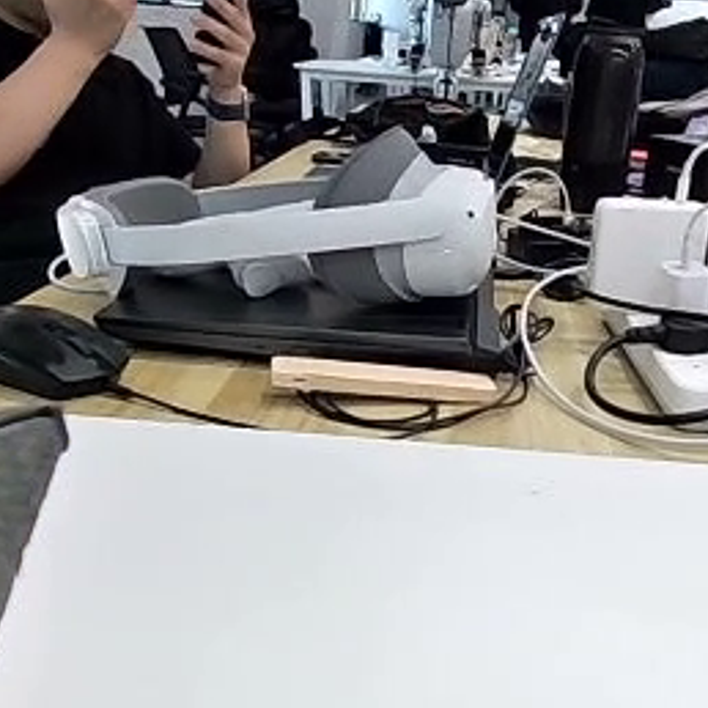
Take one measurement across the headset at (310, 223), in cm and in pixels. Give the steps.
True size: about 28.4 cm
Opposite edges: (62, 246), (491, 207)
Size in the image = sqrt((491 - 62)^2 + (246 - 207)^2) = 431 px
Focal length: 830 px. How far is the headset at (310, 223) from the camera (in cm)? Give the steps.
Distance = focal length * true size / size in the image = 830 * 28.4 / 431 = 54.7 cm
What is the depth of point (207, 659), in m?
0.287
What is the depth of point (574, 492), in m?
0.403
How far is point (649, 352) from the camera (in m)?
0.540
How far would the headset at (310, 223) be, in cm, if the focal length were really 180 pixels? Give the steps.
Distance = focal length * true size / size in the image = 180 * 28.4 / 431 = 11.9 cm
